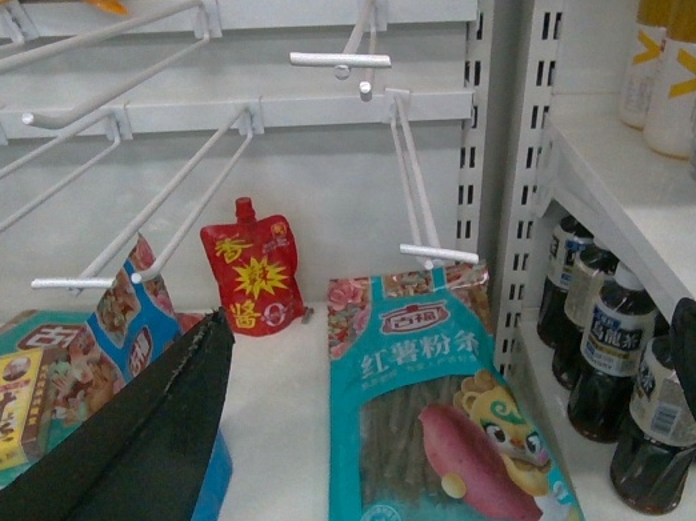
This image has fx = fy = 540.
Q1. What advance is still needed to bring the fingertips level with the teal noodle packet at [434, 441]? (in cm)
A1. 21 cm.

